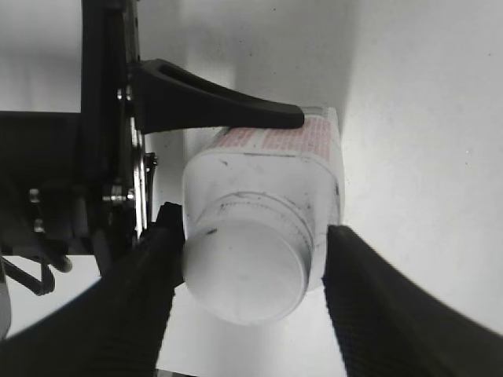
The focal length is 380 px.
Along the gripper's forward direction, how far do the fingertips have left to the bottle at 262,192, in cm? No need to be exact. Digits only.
1
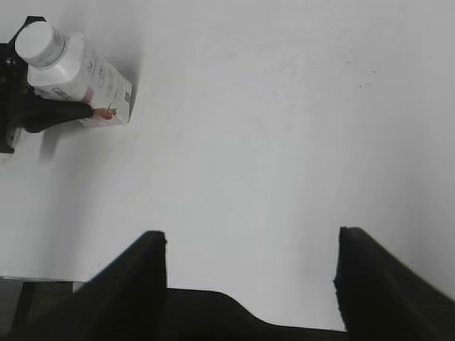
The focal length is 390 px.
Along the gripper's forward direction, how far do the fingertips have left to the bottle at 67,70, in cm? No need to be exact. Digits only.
27
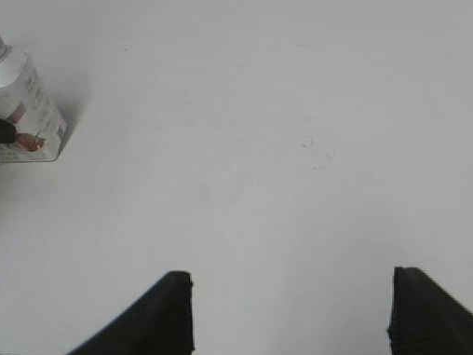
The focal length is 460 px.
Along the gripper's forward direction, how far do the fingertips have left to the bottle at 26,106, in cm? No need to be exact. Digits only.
30
